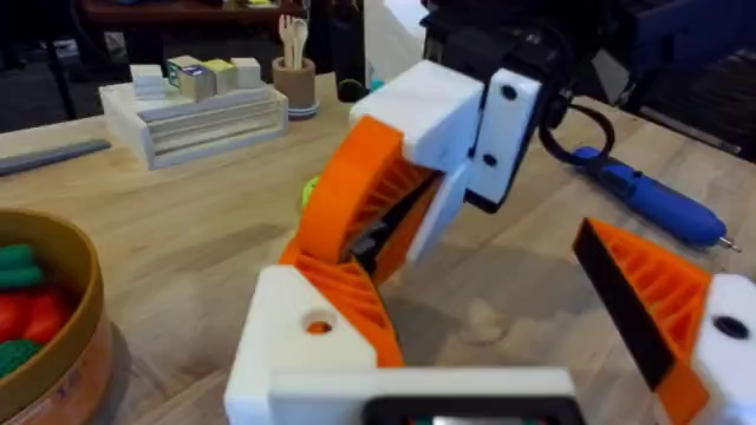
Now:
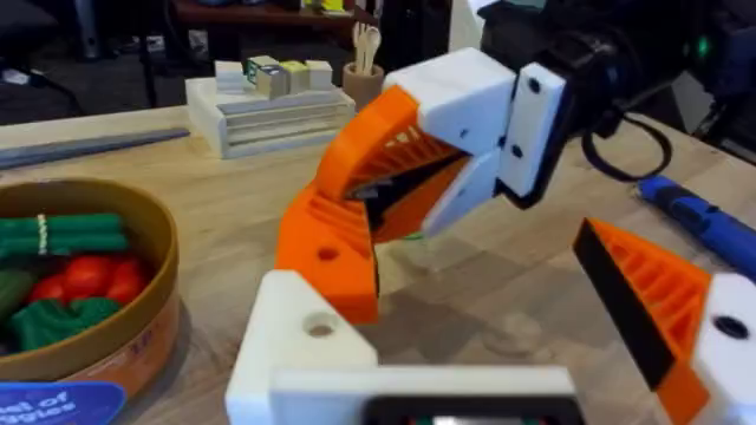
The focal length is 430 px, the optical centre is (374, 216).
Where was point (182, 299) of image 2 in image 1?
[116, 326]
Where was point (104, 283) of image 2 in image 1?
[20, 324]
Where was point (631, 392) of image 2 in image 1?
[579, 357]
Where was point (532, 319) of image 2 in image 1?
[482, 300]
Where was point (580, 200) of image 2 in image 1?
[523, 178]
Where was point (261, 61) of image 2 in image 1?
[182, 62]
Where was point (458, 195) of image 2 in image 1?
moved
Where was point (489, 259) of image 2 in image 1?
[437, 245]
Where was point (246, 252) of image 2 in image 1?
[184, 267]
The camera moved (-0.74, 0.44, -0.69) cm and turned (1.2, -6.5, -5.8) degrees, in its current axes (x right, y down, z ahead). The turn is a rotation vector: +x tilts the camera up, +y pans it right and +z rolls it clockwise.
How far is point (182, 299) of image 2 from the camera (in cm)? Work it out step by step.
Match in image 1: (116, 326)
Lens distortion: small
Without the rotation = (116, 326) rotated by (-1.2, 6.5, 5.8) degrees = (168, 306)
Disparity in x = 168 - 182 = -14 px
Pixels from centre = 168 - 374 = -206 px
Depth = (focal length · move right - pixels from centre · move ahead) / disparity = (430 · (-0.74) - (-206) · (-0.69)) / (-14) = (-318.2 - 142.14) / (-14) = -460.34 / (-14) = 32.9 cm
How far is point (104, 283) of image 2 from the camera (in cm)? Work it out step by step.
Match in image 1: (20, 324)
Lens distortion: small
Without the rotation = (20, 324) rotated by (-1.2, 6.5, 5.8) degrees = (85, 293)
Disparity in x = 85 - 104 = -19 px
Pixels from centre = 85 - 374 = -289 px
Depth = (focal length · move right - pixels from centre · move ahead) / disparity = (430 · (-0.74) - (-289) · (-0.69)) / (-19) = (-318.2 - 199.41) / (-19) = -517.61 / (-19) = 27.2 cm
